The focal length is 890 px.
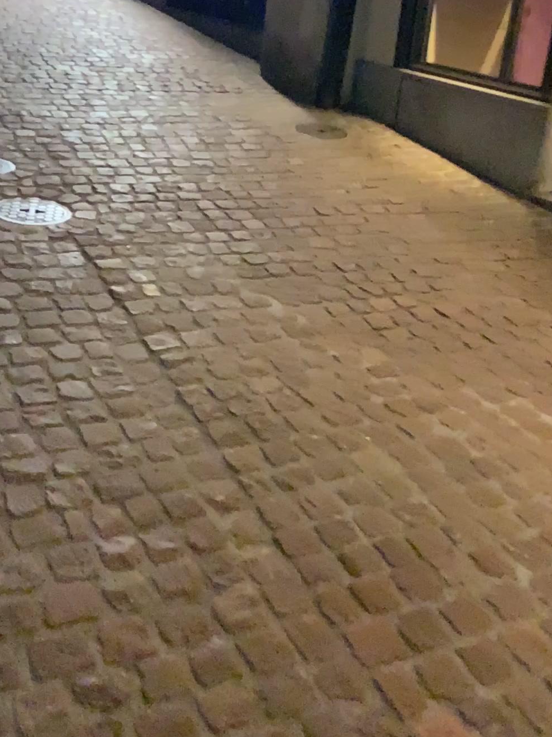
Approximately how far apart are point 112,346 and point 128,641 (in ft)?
3.63

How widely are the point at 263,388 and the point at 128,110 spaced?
2.70m

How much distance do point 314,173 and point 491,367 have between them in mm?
1795

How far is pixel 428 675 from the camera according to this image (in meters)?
1.72

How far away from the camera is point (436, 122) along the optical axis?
4810 mm

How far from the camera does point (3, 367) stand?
7.93ft

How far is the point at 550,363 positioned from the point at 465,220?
1.29m

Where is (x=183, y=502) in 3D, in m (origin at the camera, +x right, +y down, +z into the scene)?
(-0.21, 0.31, 2.06)

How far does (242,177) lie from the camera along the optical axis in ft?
13.4

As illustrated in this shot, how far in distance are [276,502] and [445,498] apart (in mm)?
425

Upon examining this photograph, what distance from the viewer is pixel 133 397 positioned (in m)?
2.40

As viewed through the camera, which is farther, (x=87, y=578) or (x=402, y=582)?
(x=402, y=582)

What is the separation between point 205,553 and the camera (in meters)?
1.93

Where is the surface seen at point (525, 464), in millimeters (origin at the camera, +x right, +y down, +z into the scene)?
(659, 254, 2371)

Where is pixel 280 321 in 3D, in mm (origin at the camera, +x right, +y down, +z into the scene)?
(15, -155, 2915)

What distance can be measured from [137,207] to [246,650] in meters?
2.31

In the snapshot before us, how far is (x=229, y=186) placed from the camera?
13.0 ft

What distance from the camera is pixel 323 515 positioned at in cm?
209

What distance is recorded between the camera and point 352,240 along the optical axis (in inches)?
143
